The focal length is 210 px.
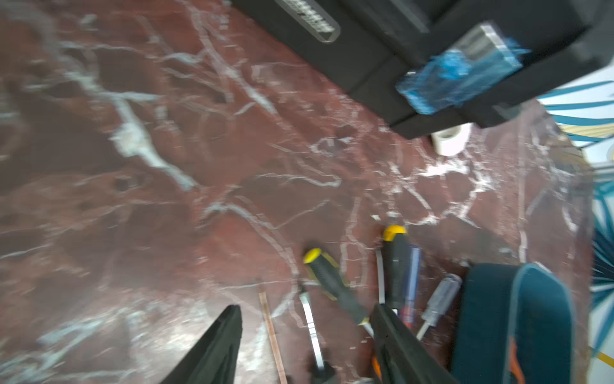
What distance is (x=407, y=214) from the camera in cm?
28.3

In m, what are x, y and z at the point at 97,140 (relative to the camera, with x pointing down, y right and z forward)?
(-0.036, -0.158, 0.161)

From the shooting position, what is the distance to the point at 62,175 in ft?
0.498

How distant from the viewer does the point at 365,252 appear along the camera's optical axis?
0.250 m

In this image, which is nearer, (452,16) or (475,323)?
(452,16)

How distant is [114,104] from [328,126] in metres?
0.192

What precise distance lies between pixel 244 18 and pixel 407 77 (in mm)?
169

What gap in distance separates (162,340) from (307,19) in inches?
10.78

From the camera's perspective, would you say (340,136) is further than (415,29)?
Yes

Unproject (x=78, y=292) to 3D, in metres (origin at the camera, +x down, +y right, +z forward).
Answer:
(0.066, -0.160, 0.150)

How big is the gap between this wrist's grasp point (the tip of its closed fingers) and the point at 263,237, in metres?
0.117

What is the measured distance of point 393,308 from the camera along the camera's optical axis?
24.2cm

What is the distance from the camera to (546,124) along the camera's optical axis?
47.8 centimetres

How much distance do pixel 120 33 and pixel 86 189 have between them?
0.120 meters

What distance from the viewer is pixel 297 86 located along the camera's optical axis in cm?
23.3

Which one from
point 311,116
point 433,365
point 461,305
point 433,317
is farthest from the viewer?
point 461,305

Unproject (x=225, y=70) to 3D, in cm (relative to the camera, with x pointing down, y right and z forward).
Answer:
(-10.7, -7.7, 20.4)

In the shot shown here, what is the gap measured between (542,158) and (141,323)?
707 millimetres

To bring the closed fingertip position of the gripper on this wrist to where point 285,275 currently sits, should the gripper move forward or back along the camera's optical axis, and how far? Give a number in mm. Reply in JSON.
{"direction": "forward", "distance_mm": 115}

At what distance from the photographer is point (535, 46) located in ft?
0.473

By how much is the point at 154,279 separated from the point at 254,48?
216 mm

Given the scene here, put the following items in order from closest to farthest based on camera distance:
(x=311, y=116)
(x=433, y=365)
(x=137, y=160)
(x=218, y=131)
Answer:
(x=433, y=365) → (x=137, y=160) → (x=218, y=131) → (x=311, y=116)

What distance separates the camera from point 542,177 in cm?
44.6

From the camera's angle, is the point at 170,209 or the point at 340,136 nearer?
the point at 170,209

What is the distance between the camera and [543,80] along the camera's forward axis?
5.97 inches

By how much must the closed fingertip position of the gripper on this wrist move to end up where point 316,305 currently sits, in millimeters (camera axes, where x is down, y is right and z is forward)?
(59, 10, 125)

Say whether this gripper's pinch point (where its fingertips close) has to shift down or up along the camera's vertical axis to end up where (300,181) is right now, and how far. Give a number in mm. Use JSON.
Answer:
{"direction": "up", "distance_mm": 60}
